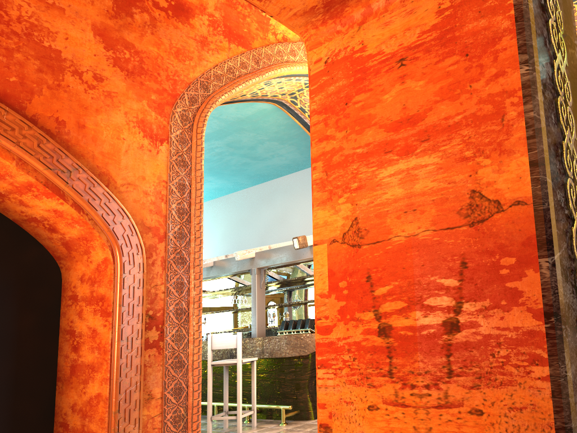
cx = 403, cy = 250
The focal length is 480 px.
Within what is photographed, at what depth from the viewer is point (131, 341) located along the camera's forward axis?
3495 mm

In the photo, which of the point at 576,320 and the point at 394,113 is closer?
the point at 576,320

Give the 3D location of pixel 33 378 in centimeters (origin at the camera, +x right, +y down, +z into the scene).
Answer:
(-282, 98, 367)

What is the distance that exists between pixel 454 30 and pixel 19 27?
310 centimetres

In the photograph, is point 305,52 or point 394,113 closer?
point 394,113

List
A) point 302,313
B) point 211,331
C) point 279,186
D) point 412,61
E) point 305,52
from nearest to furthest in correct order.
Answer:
point 412,61
point 305,52
point 302,313
point 279,186
point 211,331

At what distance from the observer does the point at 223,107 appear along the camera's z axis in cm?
672

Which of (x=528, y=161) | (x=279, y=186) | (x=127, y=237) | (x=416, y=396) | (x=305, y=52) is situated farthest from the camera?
(x=279, y=186)

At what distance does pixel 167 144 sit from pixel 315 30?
223 cm

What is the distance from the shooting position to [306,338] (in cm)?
683

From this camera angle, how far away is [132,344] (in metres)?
3.49

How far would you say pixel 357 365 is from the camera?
2043 mm

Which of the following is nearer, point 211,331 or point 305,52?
point 305,52

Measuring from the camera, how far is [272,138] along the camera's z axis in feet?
25.8

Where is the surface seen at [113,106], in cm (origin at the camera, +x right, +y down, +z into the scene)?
(-222, -110, 364)

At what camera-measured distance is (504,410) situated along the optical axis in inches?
65.7

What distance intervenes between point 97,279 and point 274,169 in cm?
606

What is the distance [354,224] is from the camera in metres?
2.13

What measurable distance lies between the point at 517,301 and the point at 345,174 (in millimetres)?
997

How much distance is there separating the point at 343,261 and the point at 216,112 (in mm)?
5664

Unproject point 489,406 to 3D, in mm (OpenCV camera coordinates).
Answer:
(313, 551, 1698)

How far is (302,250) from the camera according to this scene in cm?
715

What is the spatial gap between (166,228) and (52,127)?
3.32 feet
